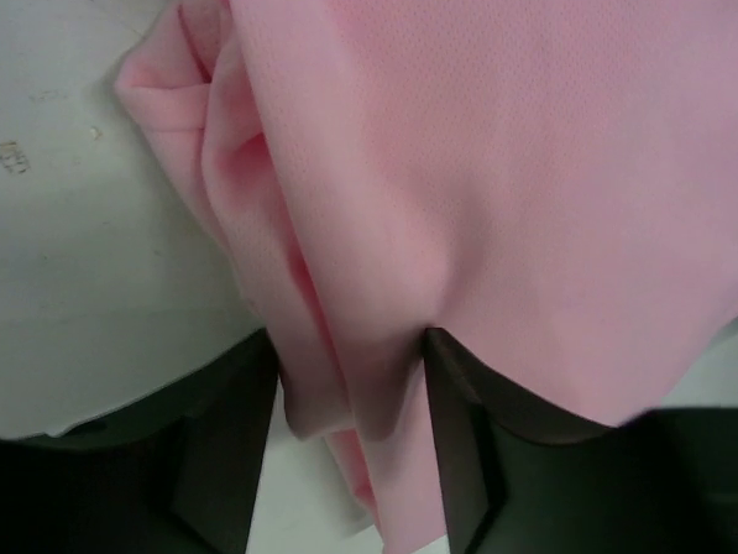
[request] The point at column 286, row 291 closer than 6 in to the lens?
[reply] Yes.
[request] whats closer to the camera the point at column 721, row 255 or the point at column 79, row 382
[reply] The point at column 79, row 382.
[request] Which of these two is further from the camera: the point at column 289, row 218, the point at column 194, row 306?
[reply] The point at column 194, row 306.
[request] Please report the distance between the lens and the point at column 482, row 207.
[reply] 5.3 in.
